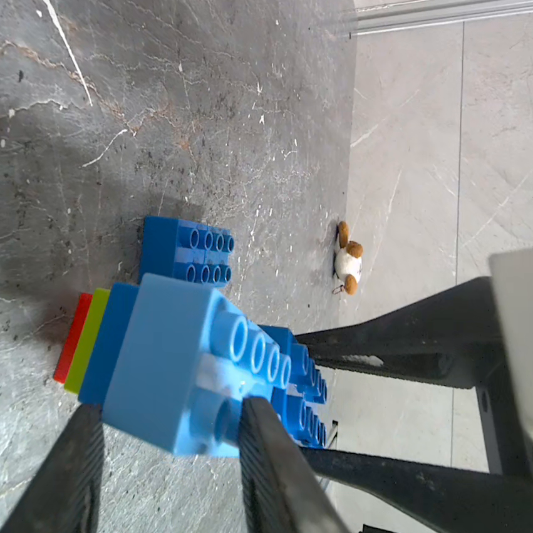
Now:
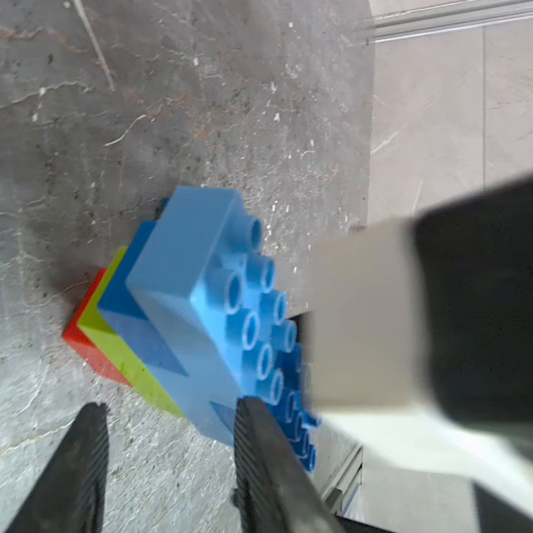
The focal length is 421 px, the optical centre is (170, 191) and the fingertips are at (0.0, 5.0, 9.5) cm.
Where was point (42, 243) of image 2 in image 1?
[12, 281]
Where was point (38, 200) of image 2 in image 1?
[7, 234]
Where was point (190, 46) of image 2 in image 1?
[174, 51]
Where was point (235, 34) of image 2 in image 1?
[221, 36]
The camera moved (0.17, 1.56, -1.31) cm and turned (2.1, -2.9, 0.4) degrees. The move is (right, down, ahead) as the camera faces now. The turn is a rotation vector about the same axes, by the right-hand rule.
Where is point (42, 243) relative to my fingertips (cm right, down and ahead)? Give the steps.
In image 1: (12, 281)
Lens distortion: small
With the camera's turn undone = (12, 281) rotated by (-2.1, 2.9, -0.4) degrees = (35, 297)
Disparity in y = 297 - 243 = 54 px
Pixels from centre = 297 - 191 = 106 px
Depth = (focal length × move down - pixels from centre × move ahead) / disparity = (421 × 1.56 - 106 × (-1.31)) / 54 = (656.76 - (-138.86)) / 54 = 795.62 / 54 = 14.7 cm
Right of the camera = (x - centre x) × depth / focal length = (42 - 170) × 14.7 / 421 = -4.5 cm
Down from the camera = (y - centre y) × depth / focal length = (243 - 191) × 14.7 / 421 = 1.8 cm
From the fingertips = (right, down, depth) - fingertips = (-4.5, 1.8, 14.7) - (0.0, 5.0, 9.5) = (-4.5, -3.2, 5.2) cm
Would closing now pinch that exact spot? no
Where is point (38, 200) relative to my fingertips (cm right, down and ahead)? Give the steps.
In image 1: (7, 234)
Lens distortion: small
With the camera's turn undone = (7, 234) rotated by (-2.1, 2.9, -0.4) degrees = (31, 250)
Disparity in y = 250 - 200 = 50 px
Pixels from centre = 250 - 191 = 59 px
Depth = (focal length × move down - pixels from centre × move ahead) / disparity = (421 × 1.56 - 59 × (-1.31)) / 50 = (656.76 - (-77.29)) / 50 = 734.05 / 50 = 14.7 cm
Right of the camera = (x - centre x) × depth / focal length = (38 - 170) × 14.7 / 421 = -4.6 cm
Down from the camera = (y - centre y) × depth / focal length = (200 - 191) × 14.7 / 421 = 0.3 cm
From the fingertips = (right, down, depth) - fingertips = (-4.6, 0.3, 14.7) - (0.0, 5.0, 9.5) = (-4.6, -4.7, 5.2) cm
Would closing now pinch that exact spot? no
